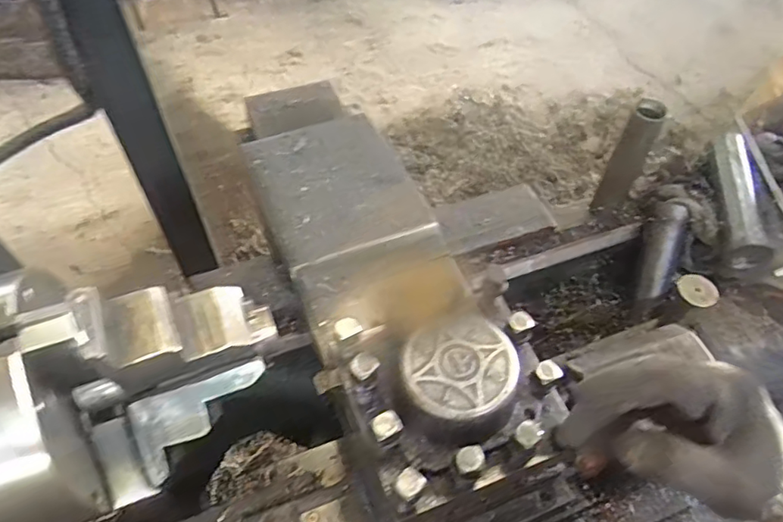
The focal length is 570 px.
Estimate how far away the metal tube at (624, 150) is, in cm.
76.5
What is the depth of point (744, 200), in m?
0.745
